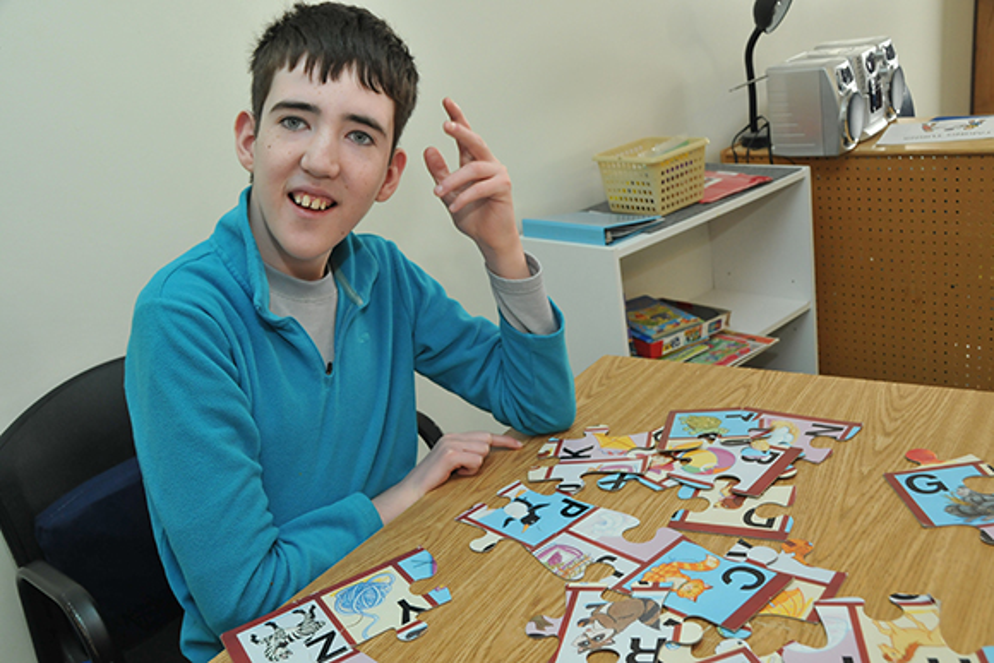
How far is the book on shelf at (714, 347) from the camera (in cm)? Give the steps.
Opposite edges: (663, 358), (778, 339)
True span ≈ 32.2 cm
Span in pixels = √((778 − 663)² + (358 − 339)²) = 117 px
Focal length ≈ 800 px
Distance from the camera = focal length × true span ÷ span in pixels = 800 × 32.2 ÷ 117 = 220.2 cm
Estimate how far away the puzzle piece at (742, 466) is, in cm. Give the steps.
Opposite edges: (669, 475), (800, 450)
True span ≈ 17.2 cm
Span in pixels = √((800 − 669)² + (475 − 450)²) = 133 px
Distance from the camera = focal length × true span ÷ span in pixels = 800 × 17.2 ÷ 133 = 103.5 cm
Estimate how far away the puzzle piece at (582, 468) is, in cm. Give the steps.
Opposite edges: (527, 475), (645, 471)
True span ≈ 15.9 cm
Span in pixels = √((645 − 527)² + (475 − 471)²) = 118 px
Distance from the camera = focal length × true span ÷ span in pixels = 800 × 15.9 ÷ 118 = 107.8 cm
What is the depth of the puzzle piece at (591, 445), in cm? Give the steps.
Opposite edges: (542, 445), (656, 442)
True span ≈ 16.3 cm
Span in pixels = √((656 − 542)² + (445 − 442)²) = 114 px
Distance from the camera = focal length × true span ÷ span in pixels = 800 × 16.3 ÷ 114 = 114.4 cm
